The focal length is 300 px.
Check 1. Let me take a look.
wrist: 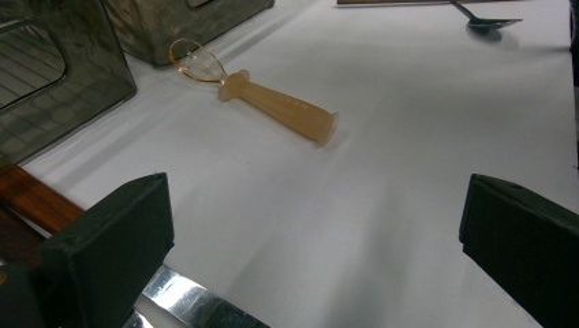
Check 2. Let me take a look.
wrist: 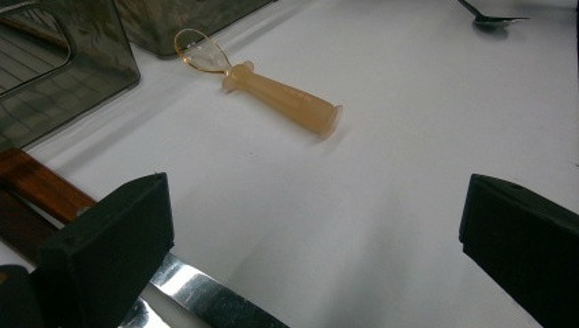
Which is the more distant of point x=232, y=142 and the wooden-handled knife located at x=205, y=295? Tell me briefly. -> My answer is point x=232, y=142.
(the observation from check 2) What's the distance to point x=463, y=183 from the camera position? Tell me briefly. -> Around 16.1 cm.
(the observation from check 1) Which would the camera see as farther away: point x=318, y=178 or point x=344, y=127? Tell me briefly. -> Point x=344, y=127, I'd say.
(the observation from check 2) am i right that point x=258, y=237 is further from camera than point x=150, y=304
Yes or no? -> Yes.
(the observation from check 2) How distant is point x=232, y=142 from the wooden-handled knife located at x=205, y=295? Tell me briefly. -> Somewhere around 8.4 cm.
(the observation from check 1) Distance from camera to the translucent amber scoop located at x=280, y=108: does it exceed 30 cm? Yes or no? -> No.
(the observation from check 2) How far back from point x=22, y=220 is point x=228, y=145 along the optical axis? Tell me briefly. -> Close to 4.6 cm.
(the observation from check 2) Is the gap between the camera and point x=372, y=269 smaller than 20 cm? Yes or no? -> Yes.
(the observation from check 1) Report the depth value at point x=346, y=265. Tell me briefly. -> Point x=346, y=265 sits about 13.0 cm away.
